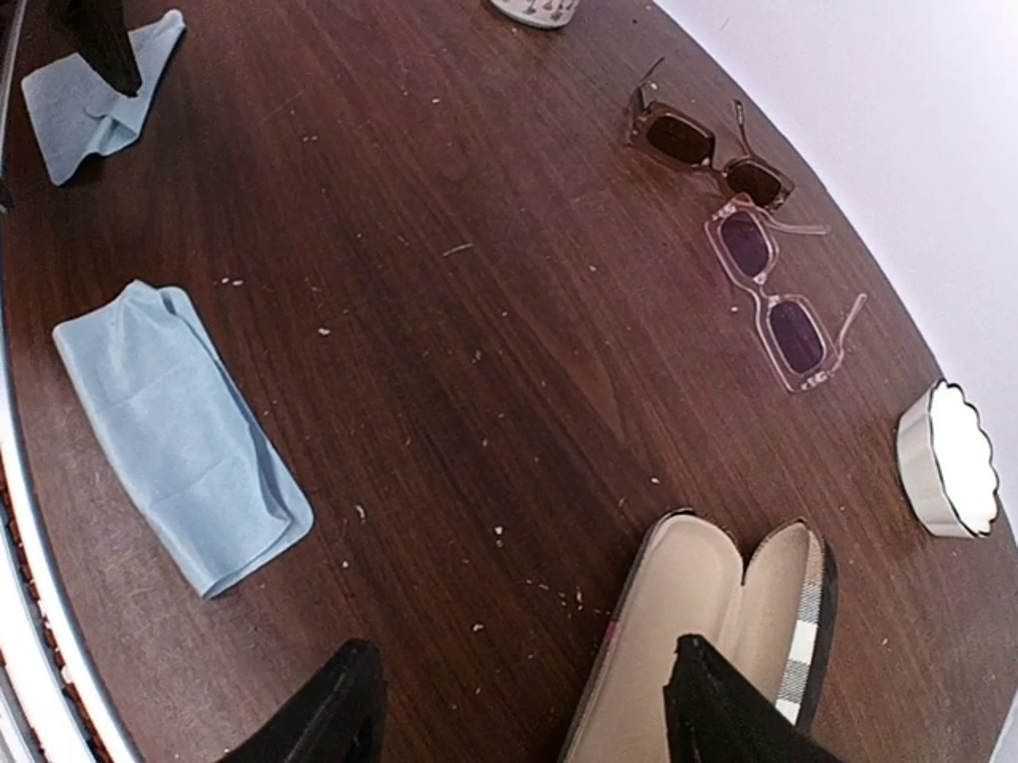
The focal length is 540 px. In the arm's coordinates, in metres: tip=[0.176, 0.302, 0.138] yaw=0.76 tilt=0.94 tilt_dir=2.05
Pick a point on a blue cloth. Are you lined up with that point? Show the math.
Blue cloth: pixel (196, 461)
Spot straight below the gripper: (415, 648)
Offset right in the image ≈ -0.099 m
Offset up in the image ≈ 0.066 m
Image right, in the arm's axes = (cos(yaw), sin(yaw)) = (cos(0.76), sin(0.76)) = (0.725, 0.689)
Image up, in the arm's axes = (-sin(yaw), cos(yaw)) = (-0.689, 0.725)
Move = offset right · image right + offset up · image up = -0.099 · (0.725, 0.689) + 0.066 · (-0.689, 0.725) = (-0.117, -0.020) m
Goal = tip + move = (0.176, 0.302) + (-0.117, -0.020) = (0.059, 0.282) m
Distance to move = √((-0.117)² + (-0.020)²) = 0.119 m
Lined up (within 0.02 m)? 0.119 ≥ 0.02, so no
